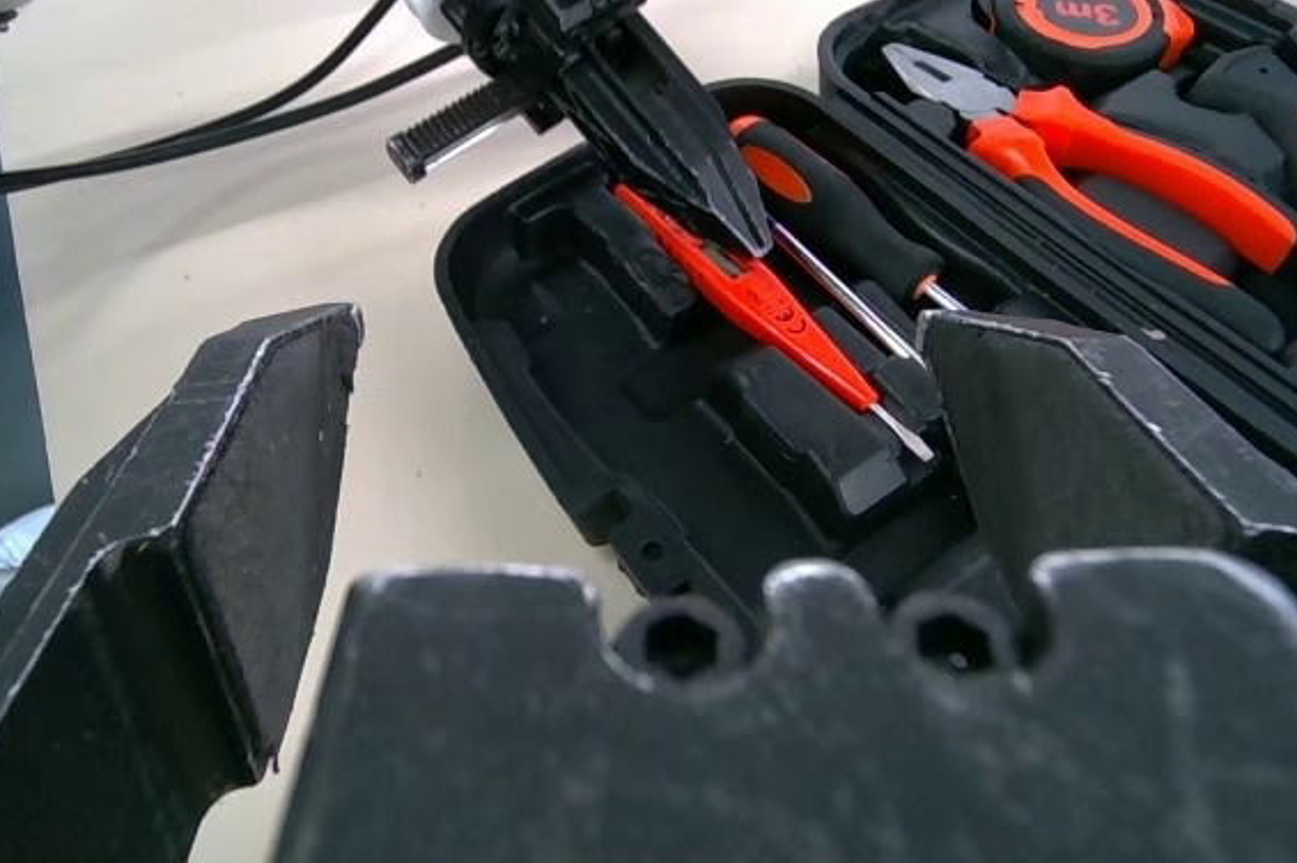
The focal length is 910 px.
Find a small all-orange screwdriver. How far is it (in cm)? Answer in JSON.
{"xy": [777, 311], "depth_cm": 24.4}
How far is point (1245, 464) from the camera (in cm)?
6.2
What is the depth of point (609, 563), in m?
0.23
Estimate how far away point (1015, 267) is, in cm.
24.4
